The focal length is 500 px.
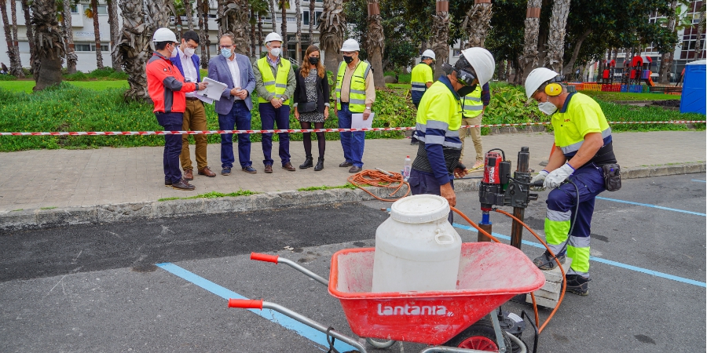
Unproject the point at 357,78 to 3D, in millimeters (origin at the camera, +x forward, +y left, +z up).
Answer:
(7516, -65, 1492)

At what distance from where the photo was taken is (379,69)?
1689 centimetres

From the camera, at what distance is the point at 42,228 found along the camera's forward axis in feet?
18.0

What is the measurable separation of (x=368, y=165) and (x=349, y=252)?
5398 mm

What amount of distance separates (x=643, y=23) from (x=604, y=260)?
20641 millimetres

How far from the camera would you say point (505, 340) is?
292 centimetres

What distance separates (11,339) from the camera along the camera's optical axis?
10.7ft

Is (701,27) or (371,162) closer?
(371,162)

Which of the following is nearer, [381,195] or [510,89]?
[381,195]

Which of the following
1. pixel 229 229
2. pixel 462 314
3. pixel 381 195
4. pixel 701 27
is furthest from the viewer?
pixel 701 27

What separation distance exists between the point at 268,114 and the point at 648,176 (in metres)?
6.74

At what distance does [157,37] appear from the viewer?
6.12 meters

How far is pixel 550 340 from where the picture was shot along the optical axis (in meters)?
3.40

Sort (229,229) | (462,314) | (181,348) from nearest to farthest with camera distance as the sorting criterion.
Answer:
(462,314)
(181,348)
(229,229)

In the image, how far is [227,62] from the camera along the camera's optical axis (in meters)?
7.26

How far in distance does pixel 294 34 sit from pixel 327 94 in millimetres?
46185

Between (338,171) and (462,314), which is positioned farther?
(338,171)

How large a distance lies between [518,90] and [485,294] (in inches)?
562

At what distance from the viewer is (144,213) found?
5.88 m

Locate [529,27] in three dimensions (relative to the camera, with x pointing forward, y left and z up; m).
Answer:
(16.25, -5.77, 4.87)

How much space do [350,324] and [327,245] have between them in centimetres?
242

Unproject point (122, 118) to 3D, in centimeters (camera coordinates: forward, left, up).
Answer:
(1066, 497, 124)

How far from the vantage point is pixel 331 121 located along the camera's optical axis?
475 inches
